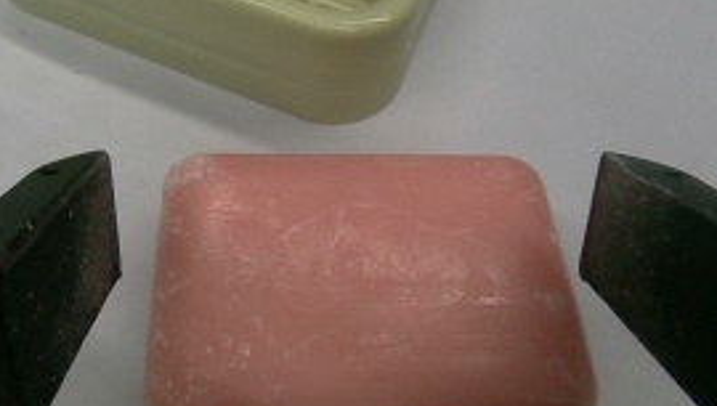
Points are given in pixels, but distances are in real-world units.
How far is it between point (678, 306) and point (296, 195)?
0.204 ft

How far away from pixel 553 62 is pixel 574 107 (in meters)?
0.016

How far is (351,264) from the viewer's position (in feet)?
0.340

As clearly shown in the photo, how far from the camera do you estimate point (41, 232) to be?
6.8 centimetres

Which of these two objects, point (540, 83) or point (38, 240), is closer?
point (38, 240)

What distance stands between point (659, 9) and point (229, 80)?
0.138 metres

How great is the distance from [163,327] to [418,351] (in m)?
0.042

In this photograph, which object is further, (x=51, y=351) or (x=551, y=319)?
(x=551, y=319)

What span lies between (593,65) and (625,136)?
0.081 ft

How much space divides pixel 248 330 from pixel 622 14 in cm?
15.6

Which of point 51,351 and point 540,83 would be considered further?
point 540,83

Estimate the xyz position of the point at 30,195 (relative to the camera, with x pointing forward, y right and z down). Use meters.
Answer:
(0.074, -0.045, -0.001)

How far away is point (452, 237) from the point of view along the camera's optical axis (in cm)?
10.9

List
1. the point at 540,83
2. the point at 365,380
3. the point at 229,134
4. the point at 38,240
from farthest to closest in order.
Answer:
the point at 540,83 → the point at 229,134 → the point at 365,380 → the point at 38,240

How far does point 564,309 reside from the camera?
106 mm

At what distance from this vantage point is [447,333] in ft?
0.330

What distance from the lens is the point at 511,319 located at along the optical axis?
103 millimetres

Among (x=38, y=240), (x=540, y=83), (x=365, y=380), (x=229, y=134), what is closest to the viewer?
(x=38, y=240)

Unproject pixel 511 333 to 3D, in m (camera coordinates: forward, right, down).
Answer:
(0.102, 0.025, 0.022)

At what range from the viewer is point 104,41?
5.98 inches

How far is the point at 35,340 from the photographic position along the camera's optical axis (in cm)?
6.8

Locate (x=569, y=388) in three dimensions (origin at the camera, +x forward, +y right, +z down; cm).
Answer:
(10.0, 3.4, 3.0)

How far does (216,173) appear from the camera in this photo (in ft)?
0.354
